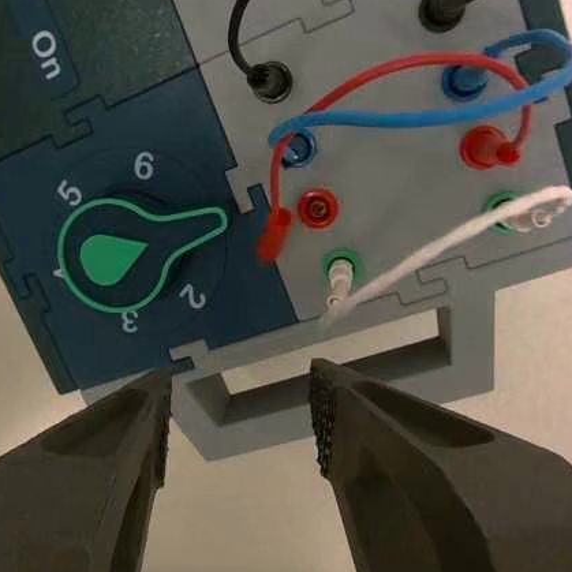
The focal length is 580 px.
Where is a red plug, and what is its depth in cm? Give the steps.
Position in the image: (489, 150)
Endpoints: (460, 148), (516, 148)
Apparent span = 516 - 460 = 56 px
Actual span ≈ 1.7 cm
Distance = focal length · actual span / apparent span = 580 · 1.7 / 56 = 17.6 cm
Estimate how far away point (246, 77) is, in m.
0.194
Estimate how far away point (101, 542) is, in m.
0.070
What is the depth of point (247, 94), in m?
0.200
